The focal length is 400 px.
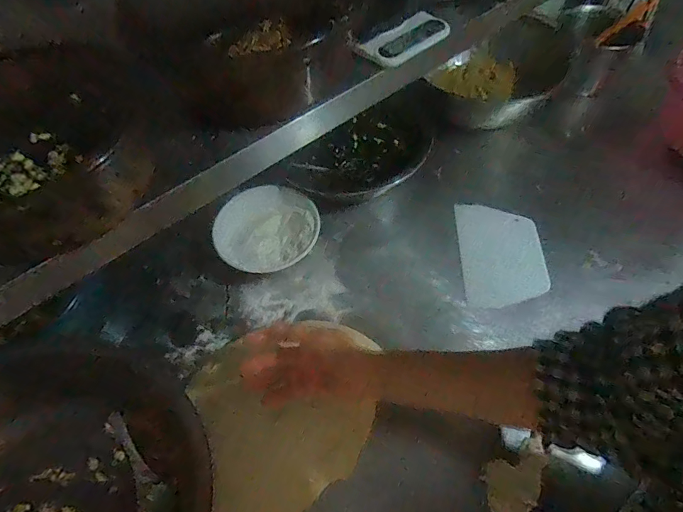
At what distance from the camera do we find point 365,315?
1.921ft

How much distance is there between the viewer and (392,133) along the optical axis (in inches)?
29.79

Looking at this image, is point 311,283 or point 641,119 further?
point 641,119

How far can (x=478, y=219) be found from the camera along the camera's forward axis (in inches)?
26.25

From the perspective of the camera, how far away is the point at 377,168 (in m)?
0.75

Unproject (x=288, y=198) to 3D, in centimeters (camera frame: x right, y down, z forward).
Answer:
(-8.7, -9.5, 66.1)

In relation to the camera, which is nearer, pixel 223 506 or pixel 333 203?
pixel 223 506

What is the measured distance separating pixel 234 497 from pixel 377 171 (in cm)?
55.6

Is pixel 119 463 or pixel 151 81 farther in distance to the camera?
pixel 151 81

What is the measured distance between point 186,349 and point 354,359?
0.26 metres

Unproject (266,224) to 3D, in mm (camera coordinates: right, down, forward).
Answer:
(-121, -51, 639)

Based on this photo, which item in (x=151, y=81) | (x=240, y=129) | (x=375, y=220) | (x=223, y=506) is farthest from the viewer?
(x=375, y=220)

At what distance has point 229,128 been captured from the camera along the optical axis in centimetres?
60.7

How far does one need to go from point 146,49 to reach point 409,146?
1.489 ft

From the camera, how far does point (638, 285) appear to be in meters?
0.58

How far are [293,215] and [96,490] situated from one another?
439mm

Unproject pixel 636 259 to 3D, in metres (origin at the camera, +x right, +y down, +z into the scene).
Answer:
(0.454, 0.005, 0.607)

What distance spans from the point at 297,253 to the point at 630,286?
0.50 metres

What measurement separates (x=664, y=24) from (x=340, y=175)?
0.71 m

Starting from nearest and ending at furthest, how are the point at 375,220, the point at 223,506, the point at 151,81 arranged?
the point at 223,506
the point at 151,81
the point at 375,220

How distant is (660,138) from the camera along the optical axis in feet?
2.39

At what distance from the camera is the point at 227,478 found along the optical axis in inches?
17.79

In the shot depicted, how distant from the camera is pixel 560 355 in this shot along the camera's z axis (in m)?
0.35
